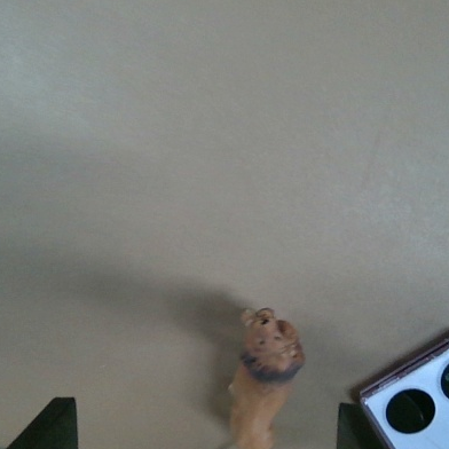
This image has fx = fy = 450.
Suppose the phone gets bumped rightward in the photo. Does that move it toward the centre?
No.
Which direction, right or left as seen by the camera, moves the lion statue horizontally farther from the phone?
Left.
